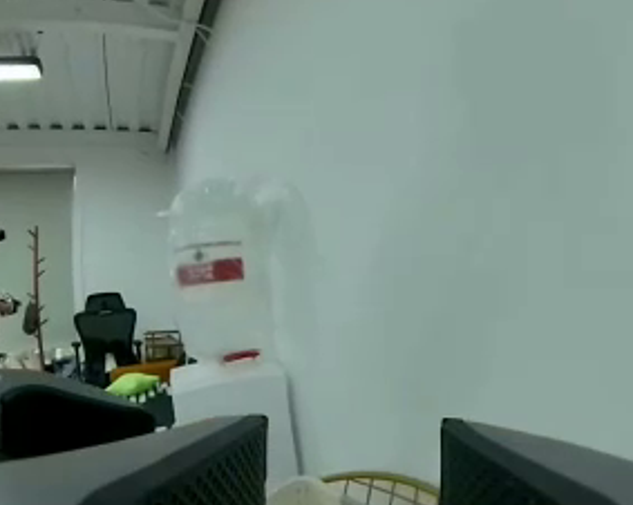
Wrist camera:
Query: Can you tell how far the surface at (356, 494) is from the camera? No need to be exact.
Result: Roughly 19 inches.
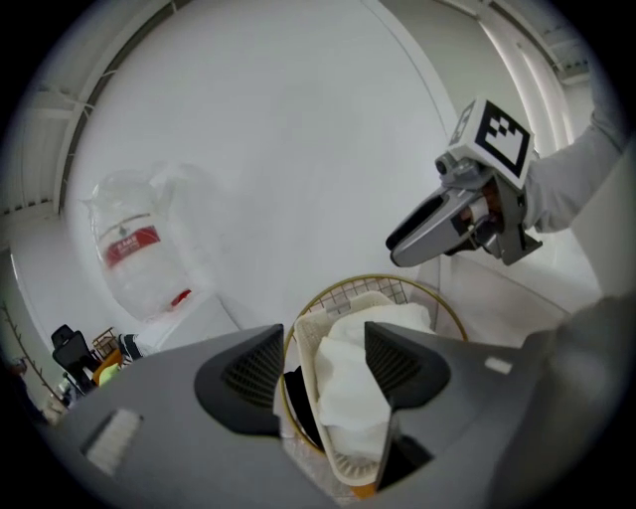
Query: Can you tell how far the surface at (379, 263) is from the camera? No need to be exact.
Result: Roughly 18 inches.
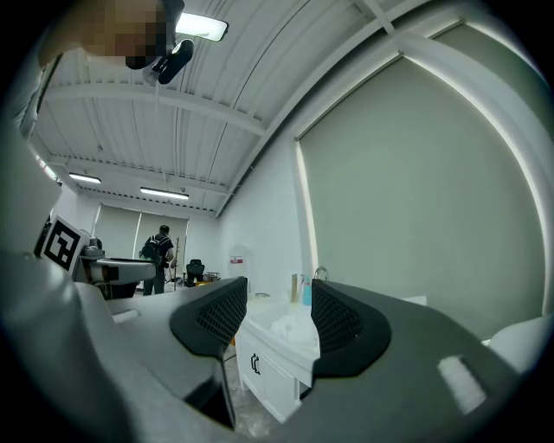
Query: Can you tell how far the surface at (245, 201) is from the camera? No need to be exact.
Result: Roughly 95 inches.
